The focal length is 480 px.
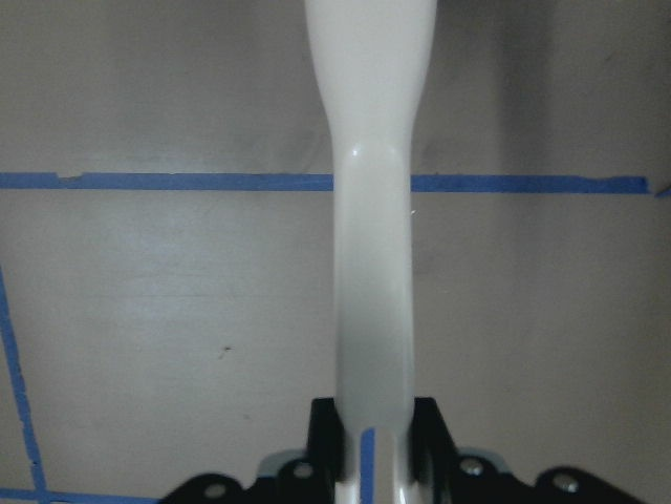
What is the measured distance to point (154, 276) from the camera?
12.08 inches

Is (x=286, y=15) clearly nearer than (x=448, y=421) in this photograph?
Yes

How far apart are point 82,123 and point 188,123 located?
64mm

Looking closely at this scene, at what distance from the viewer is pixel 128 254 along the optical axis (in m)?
0.304

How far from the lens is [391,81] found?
0.459 feet

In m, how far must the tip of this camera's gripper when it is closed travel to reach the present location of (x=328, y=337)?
0.152

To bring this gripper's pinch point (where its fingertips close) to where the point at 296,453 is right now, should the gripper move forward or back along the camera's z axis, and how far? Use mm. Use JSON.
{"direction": "back", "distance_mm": 38}

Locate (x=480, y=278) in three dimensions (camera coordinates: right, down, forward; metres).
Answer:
(0.084, 0.018, 0.292)

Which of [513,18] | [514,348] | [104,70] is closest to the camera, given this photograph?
[513,18]

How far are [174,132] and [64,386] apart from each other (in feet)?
0.644

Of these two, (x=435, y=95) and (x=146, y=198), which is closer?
(x=435, y=95)

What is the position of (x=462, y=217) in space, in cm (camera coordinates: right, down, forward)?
(7.0, -1.8, 28.2)

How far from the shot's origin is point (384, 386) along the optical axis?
0.460 ft

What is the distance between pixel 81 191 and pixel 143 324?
3.63 inches

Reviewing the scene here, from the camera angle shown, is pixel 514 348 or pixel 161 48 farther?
pixel 514 348

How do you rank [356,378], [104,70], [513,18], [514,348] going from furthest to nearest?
1. [514,348]
2. [104,70]
3. [513,18]
4. [356,378]

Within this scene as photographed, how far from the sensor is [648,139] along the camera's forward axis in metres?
0.263

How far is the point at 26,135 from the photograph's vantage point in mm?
287

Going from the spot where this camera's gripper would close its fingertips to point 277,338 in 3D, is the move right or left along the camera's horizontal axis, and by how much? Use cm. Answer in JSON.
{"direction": "left", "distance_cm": 5.3}

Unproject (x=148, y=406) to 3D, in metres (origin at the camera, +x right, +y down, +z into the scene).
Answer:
(-0.134, 0.109, 0.334)

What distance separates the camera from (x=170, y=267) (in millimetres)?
304

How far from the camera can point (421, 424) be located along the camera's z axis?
5.44 inches

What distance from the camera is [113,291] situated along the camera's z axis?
1.023 feet

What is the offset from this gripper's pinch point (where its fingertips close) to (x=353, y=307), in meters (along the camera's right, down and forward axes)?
(-0.007, -0.043, -0.018)

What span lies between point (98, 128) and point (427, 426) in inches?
9.94

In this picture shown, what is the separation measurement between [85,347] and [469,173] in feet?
0.892

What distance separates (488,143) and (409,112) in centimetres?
14.1
